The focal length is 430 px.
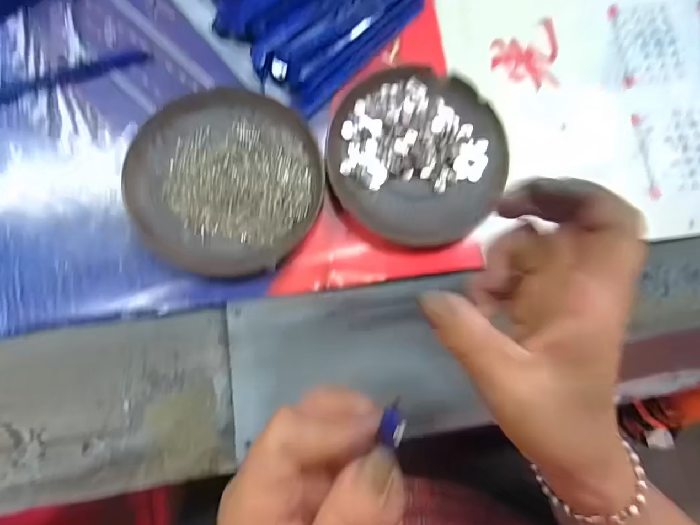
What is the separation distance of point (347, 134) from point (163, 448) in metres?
0.222

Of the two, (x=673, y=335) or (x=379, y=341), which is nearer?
(x=379, y=341)

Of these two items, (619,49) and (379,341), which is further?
(619,49)

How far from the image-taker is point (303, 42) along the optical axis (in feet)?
0.924

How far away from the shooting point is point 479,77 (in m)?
0.300

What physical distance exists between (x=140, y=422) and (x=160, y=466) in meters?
0.029

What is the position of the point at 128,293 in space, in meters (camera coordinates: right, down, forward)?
(-0.136, 0.019, 0.265)

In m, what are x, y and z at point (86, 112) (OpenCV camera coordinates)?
(-0.170, -0.097, 0.279)

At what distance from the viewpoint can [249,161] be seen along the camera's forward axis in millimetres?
275

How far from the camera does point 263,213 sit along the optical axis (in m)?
0.269

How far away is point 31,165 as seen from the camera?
0.895 ft

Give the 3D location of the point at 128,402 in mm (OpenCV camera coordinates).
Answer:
(-133, 84, 259)

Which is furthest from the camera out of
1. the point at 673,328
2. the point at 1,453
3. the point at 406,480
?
the point at 406,480

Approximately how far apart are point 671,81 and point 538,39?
0.100m

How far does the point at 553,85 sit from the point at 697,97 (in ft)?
0.348

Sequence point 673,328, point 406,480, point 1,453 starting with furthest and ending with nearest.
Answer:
point 406,480
point 673,328
point 1,453

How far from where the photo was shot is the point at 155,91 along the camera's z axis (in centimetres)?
28.2

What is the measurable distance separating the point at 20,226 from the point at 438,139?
0.881ft

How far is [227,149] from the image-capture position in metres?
0.275

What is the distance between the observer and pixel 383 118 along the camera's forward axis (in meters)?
0.277

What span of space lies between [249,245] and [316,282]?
0.048m

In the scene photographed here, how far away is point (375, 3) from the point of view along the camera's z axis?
29.1 cm
